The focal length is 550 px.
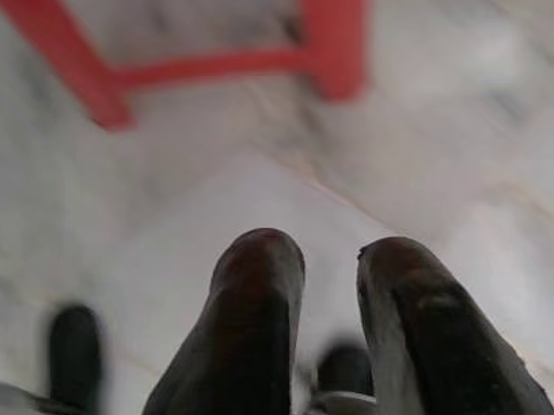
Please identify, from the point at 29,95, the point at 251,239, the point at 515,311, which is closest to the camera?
the point at 251,239

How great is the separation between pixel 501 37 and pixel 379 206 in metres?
0.25

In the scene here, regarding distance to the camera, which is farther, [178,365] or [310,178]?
[310,178]

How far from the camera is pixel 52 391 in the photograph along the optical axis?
630mm

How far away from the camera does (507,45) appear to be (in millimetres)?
637

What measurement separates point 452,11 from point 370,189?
23.7cm

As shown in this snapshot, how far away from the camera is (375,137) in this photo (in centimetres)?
63.2

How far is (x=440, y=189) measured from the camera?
0.62 m

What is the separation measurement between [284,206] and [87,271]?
0.25 metres

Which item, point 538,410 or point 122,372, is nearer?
point 538,410

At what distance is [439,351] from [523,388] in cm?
1.0

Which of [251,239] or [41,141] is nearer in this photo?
[251,239]

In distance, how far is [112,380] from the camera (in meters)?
0.65

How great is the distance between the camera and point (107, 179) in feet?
2.18

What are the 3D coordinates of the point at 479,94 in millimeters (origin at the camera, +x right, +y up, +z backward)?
(239, 133, -628)

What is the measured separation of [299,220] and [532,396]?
1.885 ft

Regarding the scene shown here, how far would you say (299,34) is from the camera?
67.2cm

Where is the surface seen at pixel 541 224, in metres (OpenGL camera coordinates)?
(0.307, -0.020, -0.613)

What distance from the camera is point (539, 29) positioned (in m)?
0.64

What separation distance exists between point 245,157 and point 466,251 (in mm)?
281

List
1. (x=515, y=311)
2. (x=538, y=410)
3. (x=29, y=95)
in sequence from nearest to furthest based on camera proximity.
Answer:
(x=538, y=410) < (x=515, y=311) < (x=29, y=95)

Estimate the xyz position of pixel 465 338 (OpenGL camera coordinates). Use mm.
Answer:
(22, -16, -63)

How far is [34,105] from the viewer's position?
2.261 feet
